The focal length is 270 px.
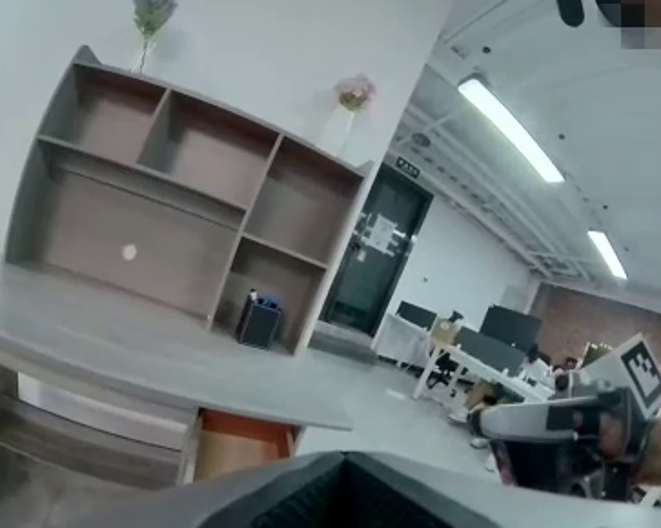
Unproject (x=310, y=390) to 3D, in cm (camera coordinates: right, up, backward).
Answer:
(-4.5, -27.1, -54.8)

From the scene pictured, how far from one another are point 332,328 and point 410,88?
306.8 centimetres

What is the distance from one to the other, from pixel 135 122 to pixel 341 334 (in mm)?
3305

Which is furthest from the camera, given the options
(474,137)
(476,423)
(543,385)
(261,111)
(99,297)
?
(474,137)

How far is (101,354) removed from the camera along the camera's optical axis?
360mm

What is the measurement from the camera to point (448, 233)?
4039mm

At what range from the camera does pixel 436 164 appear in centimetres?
347.1

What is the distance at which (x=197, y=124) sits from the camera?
2.333ft

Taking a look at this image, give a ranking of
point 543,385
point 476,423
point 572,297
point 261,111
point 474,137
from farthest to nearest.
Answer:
point 572,297 → point 474,137 → point 543,385 → point 261,111 → point 476,423

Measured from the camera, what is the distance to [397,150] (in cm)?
330.7

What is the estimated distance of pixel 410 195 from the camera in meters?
3.909

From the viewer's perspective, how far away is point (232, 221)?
0.748 meters

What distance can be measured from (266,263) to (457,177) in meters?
3.503

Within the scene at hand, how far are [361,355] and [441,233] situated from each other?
7.154 ft

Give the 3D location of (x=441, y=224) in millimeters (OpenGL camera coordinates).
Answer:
(1650, 624, -4001)

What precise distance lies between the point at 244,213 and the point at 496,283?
476.1 cm

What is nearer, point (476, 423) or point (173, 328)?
point (476, 423)

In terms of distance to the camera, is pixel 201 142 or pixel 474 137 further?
pixel 474 137

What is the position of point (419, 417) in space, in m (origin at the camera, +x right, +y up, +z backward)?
(0.831, -1.401, -2.195)

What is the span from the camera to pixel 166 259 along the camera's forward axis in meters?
0.720

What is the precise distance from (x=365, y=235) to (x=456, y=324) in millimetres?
1735

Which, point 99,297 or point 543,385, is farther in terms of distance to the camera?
point 543,385

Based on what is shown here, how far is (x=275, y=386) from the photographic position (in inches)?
19.78
